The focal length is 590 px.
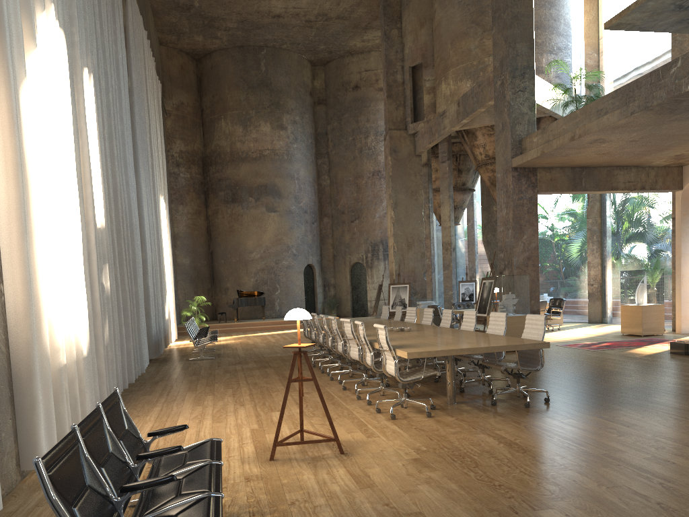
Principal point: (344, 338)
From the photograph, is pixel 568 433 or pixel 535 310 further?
pixel 535 310

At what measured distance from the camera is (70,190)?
643 centimetres

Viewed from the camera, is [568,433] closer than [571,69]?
Yes

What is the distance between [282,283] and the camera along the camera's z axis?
25.3 metres

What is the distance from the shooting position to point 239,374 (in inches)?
417

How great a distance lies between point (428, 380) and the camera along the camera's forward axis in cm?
890

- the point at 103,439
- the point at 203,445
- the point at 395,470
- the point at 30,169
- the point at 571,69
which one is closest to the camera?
the point at 103,439

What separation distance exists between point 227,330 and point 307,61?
41.6 feet

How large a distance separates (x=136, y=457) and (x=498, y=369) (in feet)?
23.5

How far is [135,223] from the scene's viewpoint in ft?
37.2

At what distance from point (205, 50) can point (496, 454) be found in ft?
80.4

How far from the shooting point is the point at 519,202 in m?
12.8

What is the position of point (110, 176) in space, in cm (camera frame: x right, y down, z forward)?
(-346, -240, 873)

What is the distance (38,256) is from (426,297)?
1573 cm

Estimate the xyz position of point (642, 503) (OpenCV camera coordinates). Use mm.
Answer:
(1875, 1035, 3716)

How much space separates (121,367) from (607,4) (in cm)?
3855

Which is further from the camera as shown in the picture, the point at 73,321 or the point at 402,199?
the point at 402,199

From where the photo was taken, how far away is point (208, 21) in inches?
863

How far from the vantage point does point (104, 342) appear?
297 inches

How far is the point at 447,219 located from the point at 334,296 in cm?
979

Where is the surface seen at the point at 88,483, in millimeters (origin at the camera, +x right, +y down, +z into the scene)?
(-1203, 682, 2779)

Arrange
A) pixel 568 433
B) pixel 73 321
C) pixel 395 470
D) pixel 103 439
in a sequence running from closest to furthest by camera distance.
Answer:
pixel 103 439
pixel 395 470
pixel 568 433
pixel 73 321

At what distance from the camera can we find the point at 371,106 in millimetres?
25616
